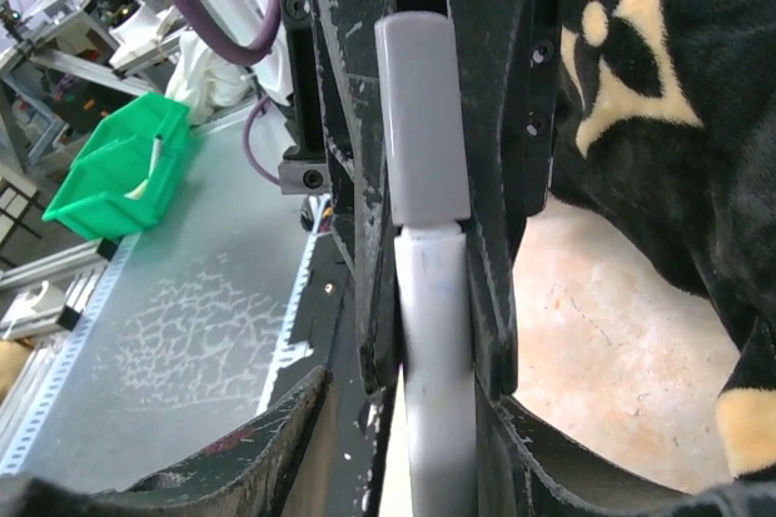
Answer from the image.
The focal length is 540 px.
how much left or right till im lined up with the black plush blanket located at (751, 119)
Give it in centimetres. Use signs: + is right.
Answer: +14.6
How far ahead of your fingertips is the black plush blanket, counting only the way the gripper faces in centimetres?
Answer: 12.4
